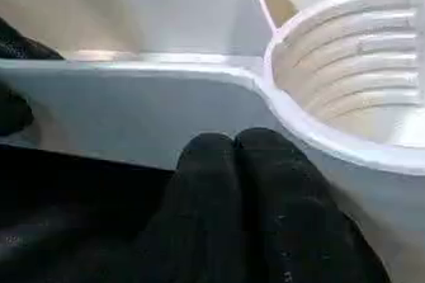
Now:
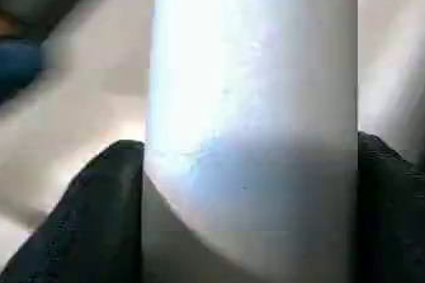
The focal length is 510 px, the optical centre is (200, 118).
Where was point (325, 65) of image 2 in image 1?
moved
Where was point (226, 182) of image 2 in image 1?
moved
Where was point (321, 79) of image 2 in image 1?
moved
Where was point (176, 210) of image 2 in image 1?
moved
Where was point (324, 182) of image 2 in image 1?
moved
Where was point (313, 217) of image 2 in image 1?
moved
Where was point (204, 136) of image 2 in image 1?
moved
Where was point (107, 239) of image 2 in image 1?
on the gripper
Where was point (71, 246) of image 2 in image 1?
on the gripper
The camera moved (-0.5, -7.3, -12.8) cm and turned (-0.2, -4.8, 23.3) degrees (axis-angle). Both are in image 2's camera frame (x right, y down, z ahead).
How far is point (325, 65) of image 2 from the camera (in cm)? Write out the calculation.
In image 1: it moved, so can't triangulate
Estimated depth ~ 8.7 cm
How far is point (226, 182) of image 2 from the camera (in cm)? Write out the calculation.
In image 1: it moved, so can't triangulate
Estimated depth ~ 8.2 cm
